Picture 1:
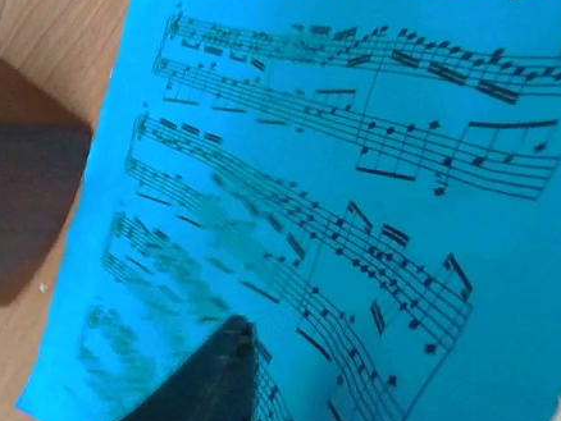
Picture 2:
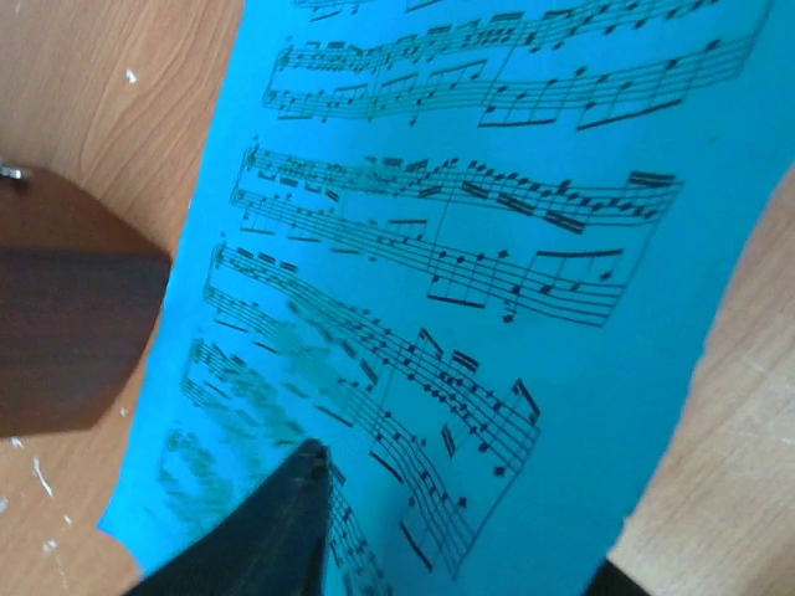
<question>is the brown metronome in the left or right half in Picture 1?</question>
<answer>Left.</answer>
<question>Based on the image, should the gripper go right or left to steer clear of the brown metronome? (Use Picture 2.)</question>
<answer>Right.</answer>
